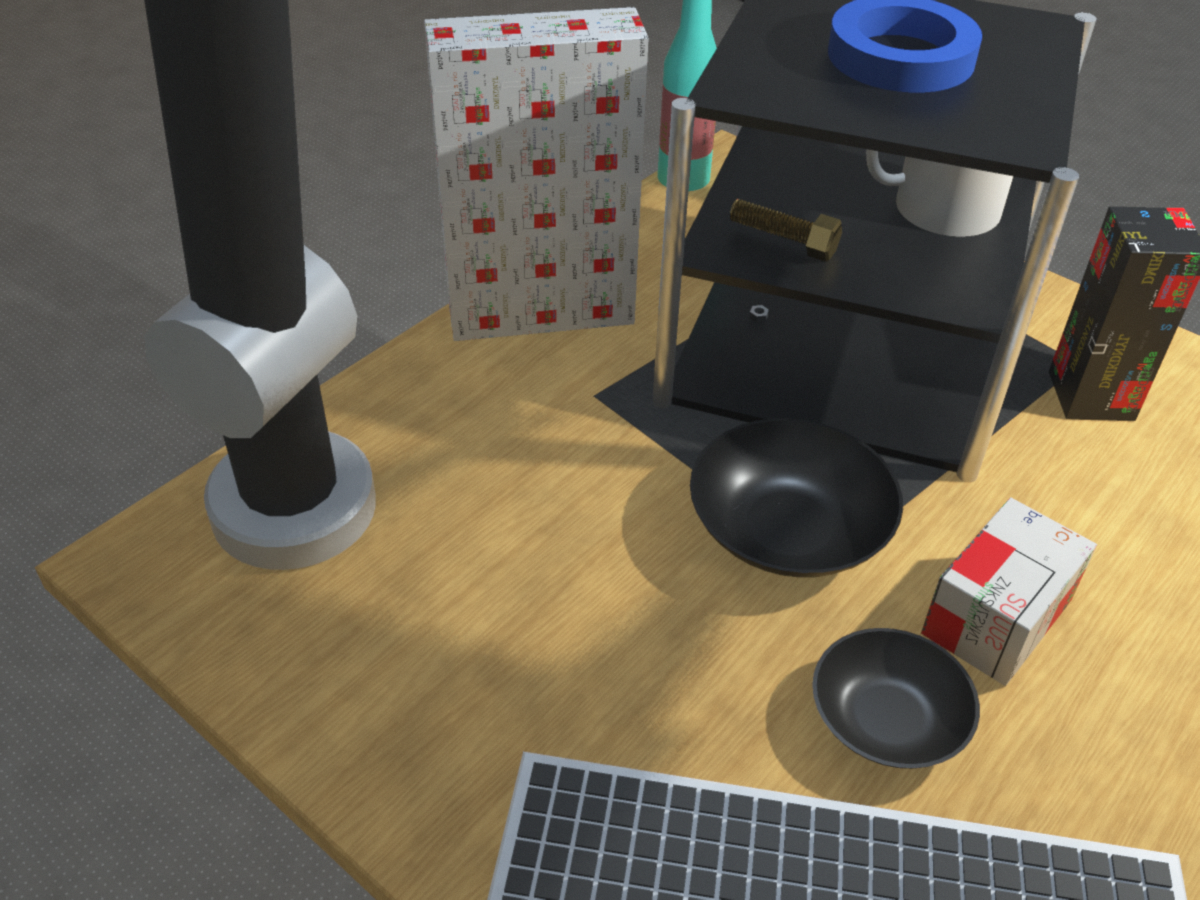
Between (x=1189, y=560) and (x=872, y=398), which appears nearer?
(x=1189, y=560)

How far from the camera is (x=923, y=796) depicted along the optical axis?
828 mm

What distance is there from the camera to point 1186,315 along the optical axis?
244.3cm

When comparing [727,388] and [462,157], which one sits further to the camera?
[727,388]

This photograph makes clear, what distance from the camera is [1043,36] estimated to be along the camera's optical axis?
0.988 meters

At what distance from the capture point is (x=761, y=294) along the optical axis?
3.970 ft

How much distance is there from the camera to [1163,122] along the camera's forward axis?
2993mm

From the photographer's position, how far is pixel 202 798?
1.646m

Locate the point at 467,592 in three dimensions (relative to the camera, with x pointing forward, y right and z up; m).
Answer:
(0.947, -0.103, -0.111)

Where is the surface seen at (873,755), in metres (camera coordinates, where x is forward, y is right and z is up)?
(0.837, 0.188, -0.210)

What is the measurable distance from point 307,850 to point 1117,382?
1.151 metres

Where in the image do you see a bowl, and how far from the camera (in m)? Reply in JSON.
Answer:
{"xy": [796, 497], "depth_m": 1.020}

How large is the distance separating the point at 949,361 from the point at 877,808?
48.6cm

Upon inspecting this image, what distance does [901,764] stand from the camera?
2.668 ft

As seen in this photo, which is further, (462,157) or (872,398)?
(872,398)

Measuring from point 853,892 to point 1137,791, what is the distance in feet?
0.739

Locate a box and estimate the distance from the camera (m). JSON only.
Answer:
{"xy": [1126, 312], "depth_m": 1.014}

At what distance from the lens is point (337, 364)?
2.290 m

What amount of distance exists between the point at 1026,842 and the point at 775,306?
579 millimetres
